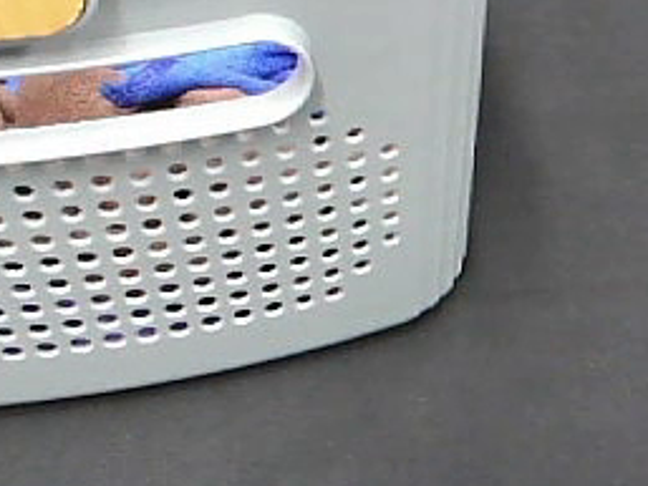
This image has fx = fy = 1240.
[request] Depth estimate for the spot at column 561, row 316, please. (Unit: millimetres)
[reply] 455mm
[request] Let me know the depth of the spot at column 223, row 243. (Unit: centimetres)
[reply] 38.6cm
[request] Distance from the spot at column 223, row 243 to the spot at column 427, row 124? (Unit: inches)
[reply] 2.8in
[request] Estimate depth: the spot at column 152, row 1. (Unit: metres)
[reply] 0.311m
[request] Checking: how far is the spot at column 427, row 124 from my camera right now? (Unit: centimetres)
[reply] 37.5cm
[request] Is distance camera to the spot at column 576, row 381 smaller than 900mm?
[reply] Yes
